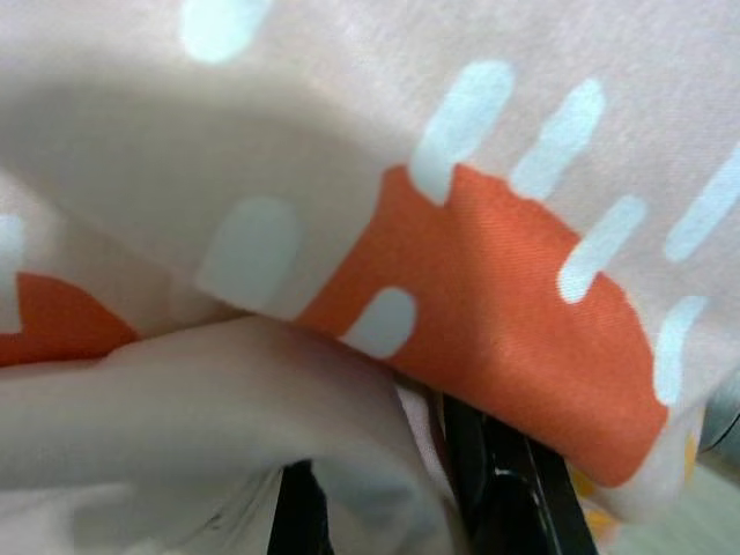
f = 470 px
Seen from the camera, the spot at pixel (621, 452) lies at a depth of 0.068 m.
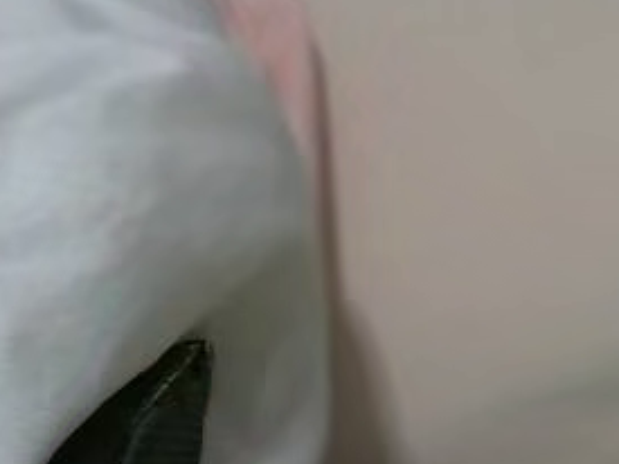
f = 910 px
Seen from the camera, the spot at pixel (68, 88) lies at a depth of 0.114 m.
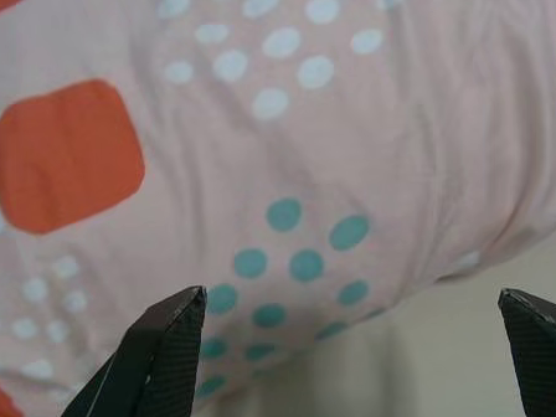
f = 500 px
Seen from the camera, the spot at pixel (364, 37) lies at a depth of 0.210 m.
